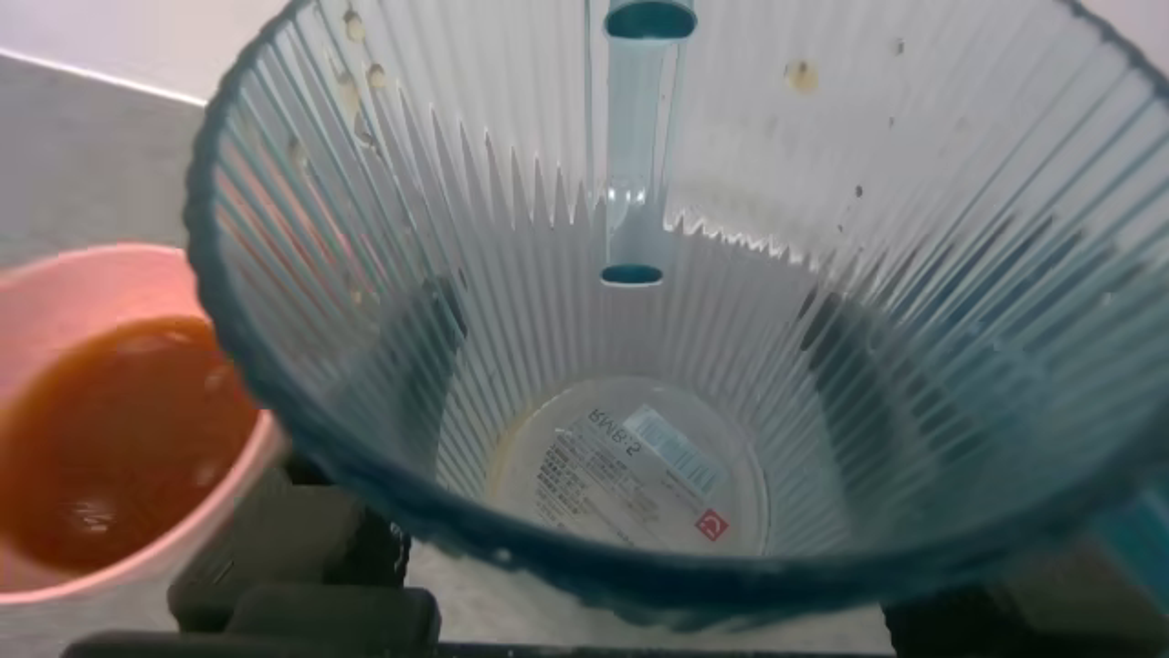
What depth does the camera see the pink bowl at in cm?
approximately 25.5 centimeters

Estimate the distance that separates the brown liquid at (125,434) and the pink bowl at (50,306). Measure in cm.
approximately 6.4 centimeters

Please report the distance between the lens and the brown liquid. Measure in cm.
approximately 27.3 centimeters

